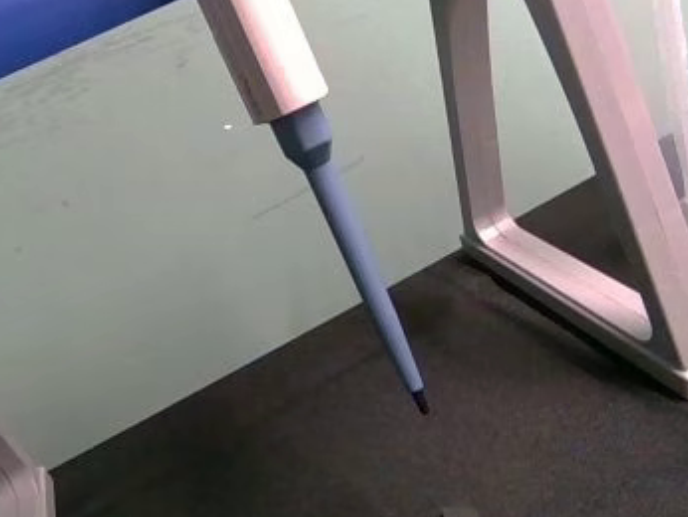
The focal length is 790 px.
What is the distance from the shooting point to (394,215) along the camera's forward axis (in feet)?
2.624

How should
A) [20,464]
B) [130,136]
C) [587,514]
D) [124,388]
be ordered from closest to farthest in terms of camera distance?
[587,514] < [20,464] < [130,136] < [124,388]

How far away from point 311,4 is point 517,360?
442 millimetres

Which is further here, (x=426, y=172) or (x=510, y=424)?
(x=426, y=172)

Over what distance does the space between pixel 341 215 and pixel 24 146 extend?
1.496 feet

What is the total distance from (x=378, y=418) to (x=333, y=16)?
454 mm

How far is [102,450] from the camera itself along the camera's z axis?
0.407 meters

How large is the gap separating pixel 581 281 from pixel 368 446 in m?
0.125

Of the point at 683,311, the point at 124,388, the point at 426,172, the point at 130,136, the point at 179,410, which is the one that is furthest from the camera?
the point at 426,172

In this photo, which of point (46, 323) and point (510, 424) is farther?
point (46, 323)

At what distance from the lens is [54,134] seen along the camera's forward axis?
2.047ft

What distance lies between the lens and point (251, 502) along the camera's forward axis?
1.112 feet

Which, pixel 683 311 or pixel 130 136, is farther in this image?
pixel 130 136

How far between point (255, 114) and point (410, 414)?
17.3 cm

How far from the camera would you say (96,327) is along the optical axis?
2.271 feet

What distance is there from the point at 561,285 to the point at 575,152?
20.65 inches

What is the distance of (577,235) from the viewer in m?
0.444

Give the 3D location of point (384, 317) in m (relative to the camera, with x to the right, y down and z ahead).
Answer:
(0.013, 0.019, 0.260)

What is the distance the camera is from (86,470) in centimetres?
39.6

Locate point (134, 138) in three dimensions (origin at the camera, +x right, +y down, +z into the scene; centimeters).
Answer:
(-17.9, -10.3, 65.3)

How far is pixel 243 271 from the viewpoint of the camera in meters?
0.735

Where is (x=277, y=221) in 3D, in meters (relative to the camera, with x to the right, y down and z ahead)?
(-0.064, -0.035, 0.734)

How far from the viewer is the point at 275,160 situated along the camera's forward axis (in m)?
0.716
